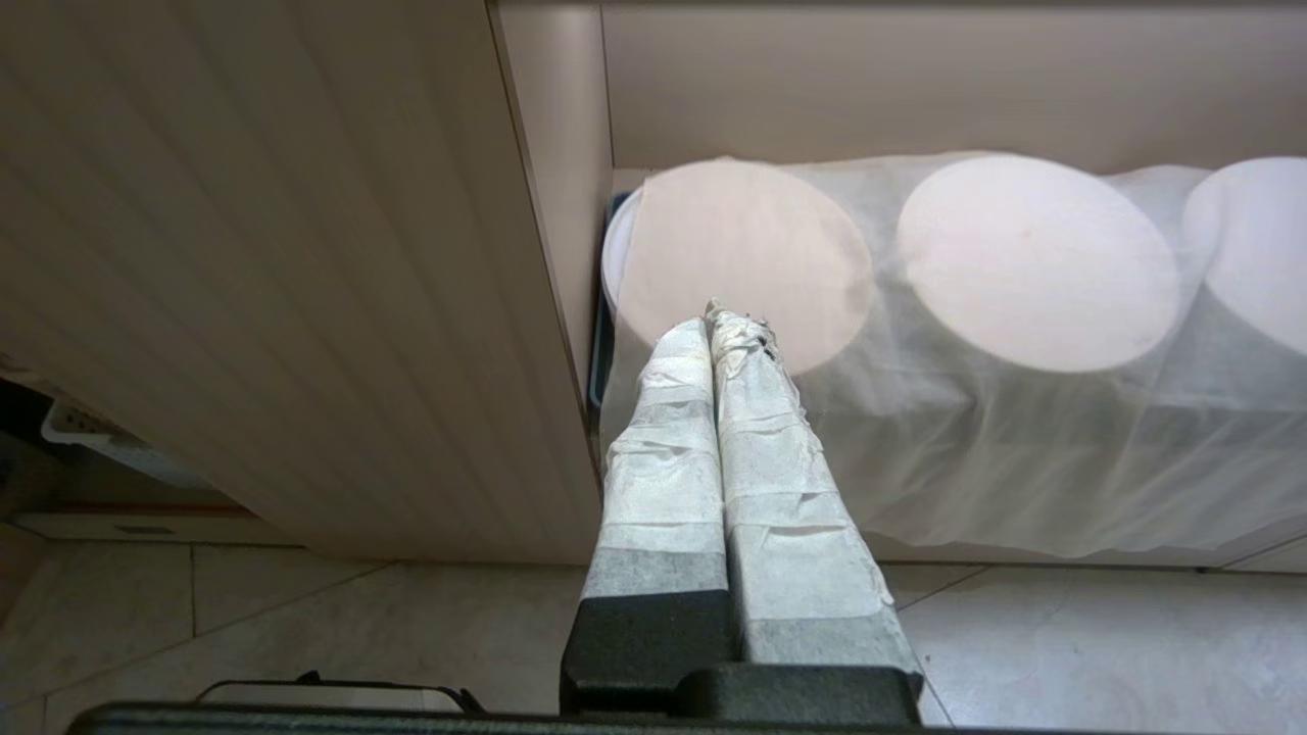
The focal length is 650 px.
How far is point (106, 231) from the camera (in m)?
0.341
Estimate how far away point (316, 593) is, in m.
0.925
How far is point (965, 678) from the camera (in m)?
0.844
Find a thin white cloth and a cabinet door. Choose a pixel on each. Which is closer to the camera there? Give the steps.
Thin white cloth: pixel (1021, 429), depth ≈ 56.1 cm
Cabinet door: pixel (287, 286), depth ≈ 37.7 cm
Comparison: 37.7 < 56.1
Answer: cabinet door
